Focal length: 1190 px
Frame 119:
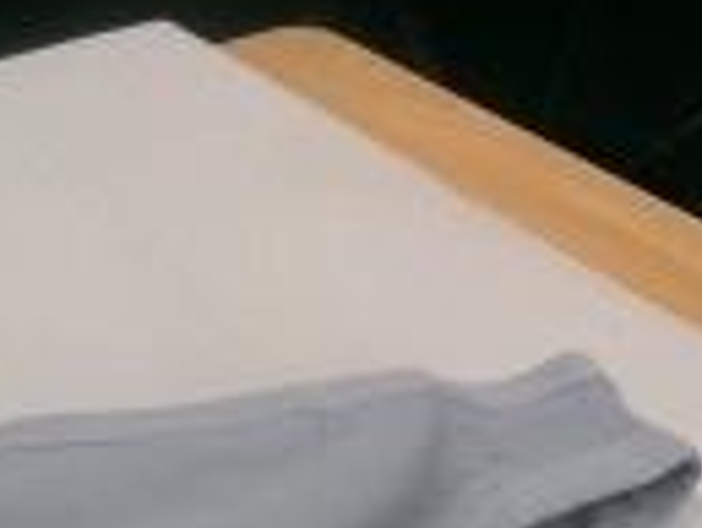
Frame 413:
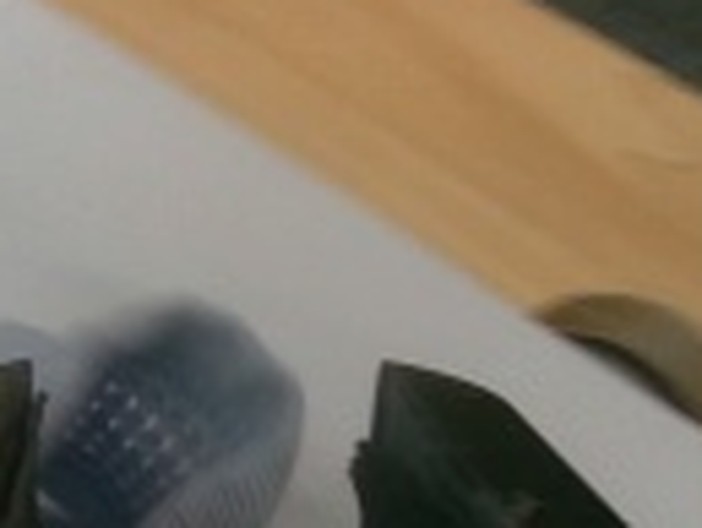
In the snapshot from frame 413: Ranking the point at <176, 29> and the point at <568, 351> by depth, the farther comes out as the point at <176, 29>.
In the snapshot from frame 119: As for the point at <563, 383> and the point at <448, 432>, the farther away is the point at <563, 383>.
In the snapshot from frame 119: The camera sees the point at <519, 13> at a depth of 159.7cm.
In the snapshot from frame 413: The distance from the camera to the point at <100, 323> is 21.0cm.
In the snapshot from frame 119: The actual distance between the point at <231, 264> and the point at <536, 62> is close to 124.0cm.
